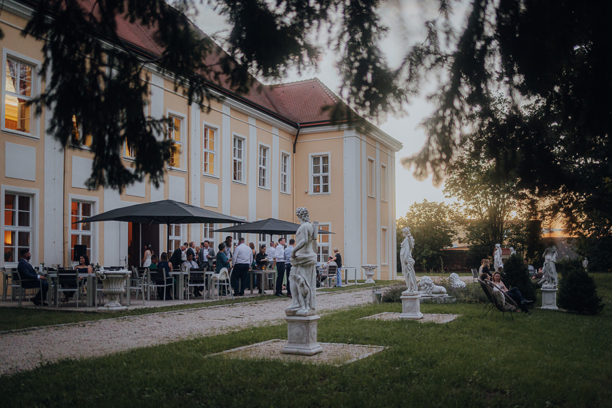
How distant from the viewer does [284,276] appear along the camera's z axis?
833 inches

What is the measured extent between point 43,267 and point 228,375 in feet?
34.6

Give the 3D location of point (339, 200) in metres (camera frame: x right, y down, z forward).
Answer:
(1.70, -0.16, 30.73)

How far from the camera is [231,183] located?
26.0 meters

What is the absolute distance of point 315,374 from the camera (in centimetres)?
664

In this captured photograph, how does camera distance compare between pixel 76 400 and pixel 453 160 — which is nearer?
pixel 453 160

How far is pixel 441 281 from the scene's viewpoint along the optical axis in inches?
786

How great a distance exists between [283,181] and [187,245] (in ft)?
39.5

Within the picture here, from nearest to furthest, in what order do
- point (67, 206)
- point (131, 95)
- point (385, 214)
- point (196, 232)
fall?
point (131, 95) → point (67, 206) → point (196, 232) → point (385, 214)

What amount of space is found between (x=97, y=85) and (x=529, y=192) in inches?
140

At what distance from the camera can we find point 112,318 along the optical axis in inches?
465

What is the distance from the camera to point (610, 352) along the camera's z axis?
29.5ft

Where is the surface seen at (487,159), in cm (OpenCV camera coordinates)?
(137, -33, 456)

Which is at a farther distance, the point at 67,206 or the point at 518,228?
the point at 67,206

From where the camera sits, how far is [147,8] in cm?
472

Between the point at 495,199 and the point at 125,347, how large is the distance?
6.27 m

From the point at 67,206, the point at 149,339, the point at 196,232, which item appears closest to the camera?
the point at 149,339

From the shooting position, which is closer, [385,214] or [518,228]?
[518,228]

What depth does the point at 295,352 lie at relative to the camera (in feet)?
26.2

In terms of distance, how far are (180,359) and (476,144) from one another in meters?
4.76

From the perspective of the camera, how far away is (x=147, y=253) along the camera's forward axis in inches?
762

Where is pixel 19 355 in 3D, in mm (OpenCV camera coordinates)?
(-3792, 2007, 7965)

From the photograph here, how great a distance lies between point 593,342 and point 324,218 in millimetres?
21458
